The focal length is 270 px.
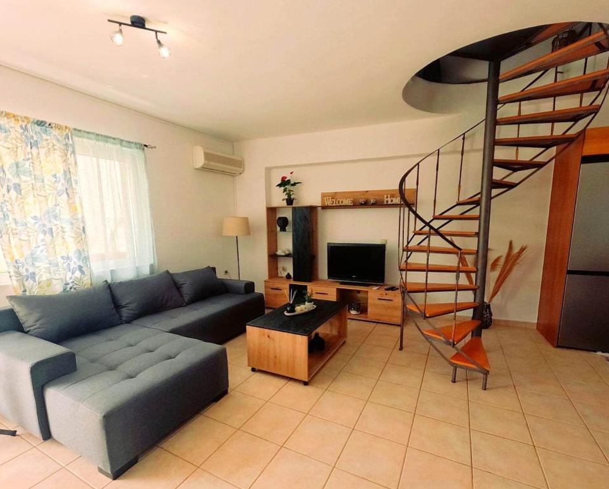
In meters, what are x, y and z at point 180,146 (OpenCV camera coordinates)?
(-1.69, -1.33, 3.74)

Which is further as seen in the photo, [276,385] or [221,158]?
[221,158]

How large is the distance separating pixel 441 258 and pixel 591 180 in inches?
63.8

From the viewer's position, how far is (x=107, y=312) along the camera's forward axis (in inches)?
101

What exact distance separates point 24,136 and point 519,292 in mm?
5390

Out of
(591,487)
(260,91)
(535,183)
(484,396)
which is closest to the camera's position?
(591,487)

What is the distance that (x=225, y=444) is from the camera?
5.66 ft

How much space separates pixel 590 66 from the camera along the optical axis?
107 inches

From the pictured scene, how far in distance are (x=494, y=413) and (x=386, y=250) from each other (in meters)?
2.28

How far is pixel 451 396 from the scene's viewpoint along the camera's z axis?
217 cm

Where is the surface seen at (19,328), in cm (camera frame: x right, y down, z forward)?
(-225, 66, 216)

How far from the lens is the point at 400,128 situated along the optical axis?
3608 mm

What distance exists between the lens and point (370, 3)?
5.20 ft

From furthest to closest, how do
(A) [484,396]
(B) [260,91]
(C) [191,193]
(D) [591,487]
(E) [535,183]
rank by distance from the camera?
(C) [191,193], (E) [535,183], (B) [260,91], (A) [484,396], (D) [591,487]

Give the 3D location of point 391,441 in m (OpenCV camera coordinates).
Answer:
(0.55, 1.24, 1.73)

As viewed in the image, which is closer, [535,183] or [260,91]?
[260,91]

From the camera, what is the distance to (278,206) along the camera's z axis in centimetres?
424

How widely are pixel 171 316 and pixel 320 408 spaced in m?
1.75

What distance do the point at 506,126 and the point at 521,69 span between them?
1152 mm

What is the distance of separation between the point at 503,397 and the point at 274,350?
1842 mm

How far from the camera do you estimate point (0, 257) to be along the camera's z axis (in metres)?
2.32

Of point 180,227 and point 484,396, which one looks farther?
point 180,227

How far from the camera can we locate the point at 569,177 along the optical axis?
2.81m
